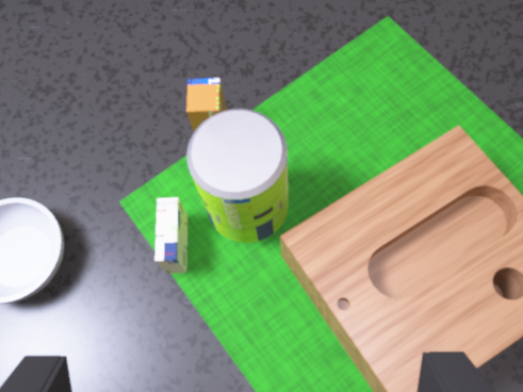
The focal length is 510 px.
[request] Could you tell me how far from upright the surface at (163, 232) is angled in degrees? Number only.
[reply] 90
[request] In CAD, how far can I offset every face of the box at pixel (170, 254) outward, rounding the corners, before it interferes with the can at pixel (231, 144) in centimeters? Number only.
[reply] 2.0
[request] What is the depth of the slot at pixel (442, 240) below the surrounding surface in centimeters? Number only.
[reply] 2.1
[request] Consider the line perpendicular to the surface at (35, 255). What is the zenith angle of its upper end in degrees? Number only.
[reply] 0
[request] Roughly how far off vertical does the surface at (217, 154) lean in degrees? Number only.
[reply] 90
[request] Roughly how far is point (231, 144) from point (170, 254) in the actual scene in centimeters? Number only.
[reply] 10.7
